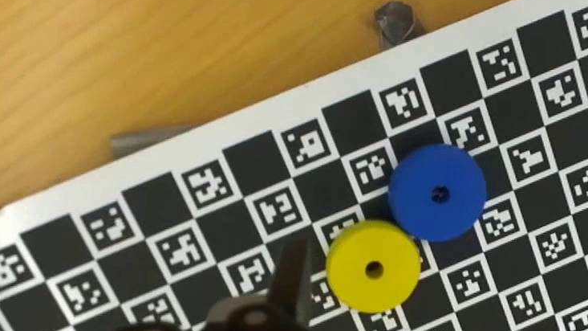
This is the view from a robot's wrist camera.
The photo places the spot at (420, 59) at a depth of 22 cm.
The estimated depth of the spot at (332, 148) from the camera is 23 cm.
From the viewpoint of this photo, the spot at (561, 320) is 24 cm away.
The direct distance between the spot at (580, 91) and the spot at (420, 59) works out to 7 cm.
The distance from the camera to the spot at (515, 60) comes out to 22 cm.
As the crow flies, the spot at (515, 60) to the spot at (332, 148) is 8 cm.
